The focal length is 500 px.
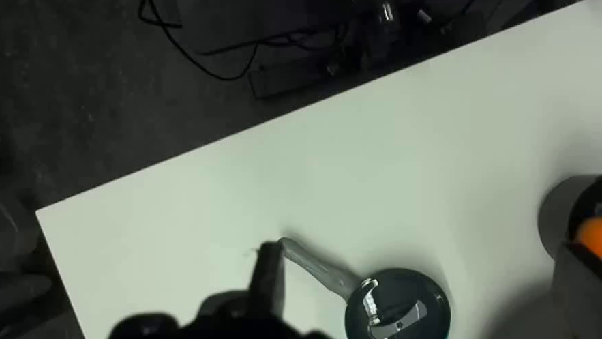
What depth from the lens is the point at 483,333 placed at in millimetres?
556

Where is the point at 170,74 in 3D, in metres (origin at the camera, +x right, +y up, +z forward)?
(-0.365, 0.265, 1.441)

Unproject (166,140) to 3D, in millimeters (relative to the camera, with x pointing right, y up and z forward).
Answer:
(-382, 82, 1444)

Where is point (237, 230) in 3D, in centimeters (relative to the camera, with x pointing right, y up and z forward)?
(-7.3, -7.2, 58.1)

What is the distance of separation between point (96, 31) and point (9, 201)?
1.751 feet

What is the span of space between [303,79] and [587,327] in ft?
4.200

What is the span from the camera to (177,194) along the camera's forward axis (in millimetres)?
588

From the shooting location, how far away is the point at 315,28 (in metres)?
0.547

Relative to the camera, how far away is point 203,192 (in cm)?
58.6

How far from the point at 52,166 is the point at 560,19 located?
136.2 cm

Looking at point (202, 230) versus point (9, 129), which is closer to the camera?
point (202, 230)

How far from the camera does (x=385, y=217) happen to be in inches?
22.27

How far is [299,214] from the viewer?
575 millimetres

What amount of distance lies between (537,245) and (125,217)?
0.475 metres

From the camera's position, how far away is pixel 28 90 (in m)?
1.472

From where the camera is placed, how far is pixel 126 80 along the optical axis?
4.757ft

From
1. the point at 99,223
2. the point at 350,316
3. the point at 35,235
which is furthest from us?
the point at 35,235

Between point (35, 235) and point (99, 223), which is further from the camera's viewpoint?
point (35, 235)

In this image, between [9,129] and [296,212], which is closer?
[296,212]

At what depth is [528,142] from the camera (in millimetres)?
553

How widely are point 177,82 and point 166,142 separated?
0.172 m

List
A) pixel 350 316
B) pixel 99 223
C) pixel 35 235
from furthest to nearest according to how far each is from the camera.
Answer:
1. pixel 35 235
2. pixel 99 223
3. pixel 350 316

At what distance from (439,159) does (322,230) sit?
156 millimetres
